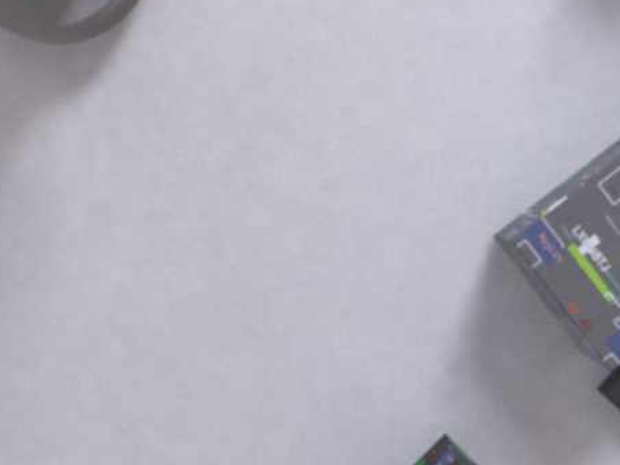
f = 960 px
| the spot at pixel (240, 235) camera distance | 0.595 metres. |
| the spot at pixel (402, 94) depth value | 0.589 metres. |
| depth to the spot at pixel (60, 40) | 0.577 metres. |
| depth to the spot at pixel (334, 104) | 0.591 metres. |
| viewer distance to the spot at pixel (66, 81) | 0.596 metres. |
